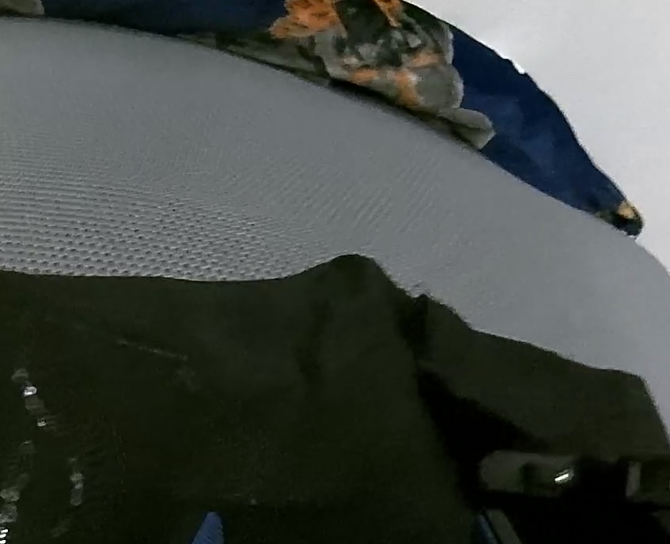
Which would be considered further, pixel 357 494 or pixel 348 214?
pixel 348 214

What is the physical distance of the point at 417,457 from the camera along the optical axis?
0.637ft

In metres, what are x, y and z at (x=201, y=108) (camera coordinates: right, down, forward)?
(-0.103, -0.133, 0.361)

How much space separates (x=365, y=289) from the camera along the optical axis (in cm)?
24.1

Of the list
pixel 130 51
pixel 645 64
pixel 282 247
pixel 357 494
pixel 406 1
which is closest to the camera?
pixel 357 494

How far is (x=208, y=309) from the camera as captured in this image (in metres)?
0.203

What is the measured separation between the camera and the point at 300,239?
288 mm

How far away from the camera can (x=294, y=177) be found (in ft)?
1.109

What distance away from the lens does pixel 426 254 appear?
0.342 m

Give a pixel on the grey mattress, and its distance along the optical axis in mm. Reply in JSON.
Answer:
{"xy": [105, 171], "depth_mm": 262}

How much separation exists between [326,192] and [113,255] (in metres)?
0.164

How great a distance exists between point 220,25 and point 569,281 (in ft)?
1.427

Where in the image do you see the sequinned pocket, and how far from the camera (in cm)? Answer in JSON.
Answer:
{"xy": [42, 455], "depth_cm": 12.5}

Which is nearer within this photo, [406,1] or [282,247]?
[282,247]

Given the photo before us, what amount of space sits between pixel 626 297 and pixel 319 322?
0.455 metres

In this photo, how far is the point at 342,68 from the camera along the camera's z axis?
50.2 cm

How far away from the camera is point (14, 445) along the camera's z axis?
0.122 m

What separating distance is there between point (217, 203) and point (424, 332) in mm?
139

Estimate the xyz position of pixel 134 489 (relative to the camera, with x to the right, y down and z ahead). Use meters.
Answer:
(-0.066, 0.067, 0.137)
